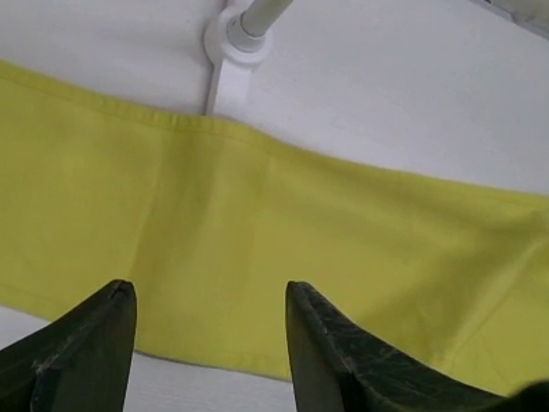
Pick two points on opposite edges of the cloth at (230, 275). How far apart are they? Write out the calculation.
True size ≈ 20.1 cm
Opposite edges: (207, 365), (268, 137)
Apparent size = √((268 - 207)² + (365 - 137)²) = 236 px
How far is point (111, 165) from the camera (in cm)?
45.0
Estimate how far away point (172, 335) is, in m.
0.444
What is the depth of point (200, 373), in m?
0.454
